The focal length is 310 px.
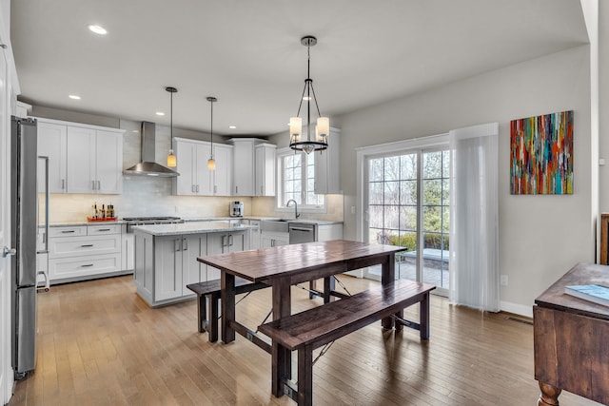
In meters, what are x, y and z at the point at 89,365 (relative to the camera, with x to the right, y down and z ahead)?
(-1.61, 1.22, 2.32)

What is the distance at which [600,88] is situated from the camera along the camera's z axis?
3072mm

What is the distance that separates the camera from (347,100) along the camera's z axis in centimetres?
451

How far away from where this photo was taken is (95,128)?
200 inches

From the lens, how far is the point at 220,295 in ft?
9.22

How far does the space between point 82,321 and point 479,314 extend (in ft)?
13.7

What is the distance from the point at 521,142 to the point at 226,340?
349 cm

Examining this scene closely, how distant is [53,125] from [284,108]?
11.6 ft

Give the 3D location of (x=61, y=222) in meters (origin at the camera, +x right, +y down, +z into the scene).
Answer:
(-3.81, 0.31, 4.85)

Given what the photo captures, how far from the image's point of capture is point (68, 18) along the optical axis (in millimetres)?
2527

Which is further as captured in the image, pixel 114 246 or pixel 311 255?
pixel 114 246

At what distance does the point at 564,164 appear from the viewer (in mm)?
2943

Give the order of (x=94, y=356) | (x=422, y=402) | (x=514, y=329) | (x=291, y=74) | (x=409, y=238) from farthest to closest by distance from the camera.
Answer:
(x=409, y=238) → (x=291, y=74) → (x=514, y=329) → (x=94, y=356) → (x=422, y=402)

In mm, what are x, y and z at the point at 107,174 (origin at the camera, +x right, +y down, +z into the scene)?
(-3329, -481, 5215)

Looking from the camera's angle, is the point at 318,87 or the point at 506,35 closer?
the point at 506,35

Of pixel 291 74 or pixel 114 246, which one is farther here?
pixel 114 246

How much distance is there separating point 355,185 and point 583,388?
154 inches

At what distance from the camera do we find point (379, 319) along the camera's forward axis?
2.24m

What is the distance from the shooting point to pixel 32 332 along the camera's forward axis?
2195 mm

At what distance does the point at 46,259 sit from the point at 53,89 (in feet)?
7.54

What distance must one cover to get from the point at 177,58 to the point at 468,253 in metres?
3.83

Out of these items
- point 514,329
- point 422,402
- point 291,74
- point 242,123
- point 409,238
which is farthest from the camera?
point 242,123

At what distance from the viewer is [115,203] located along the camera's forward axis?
553 centimetres
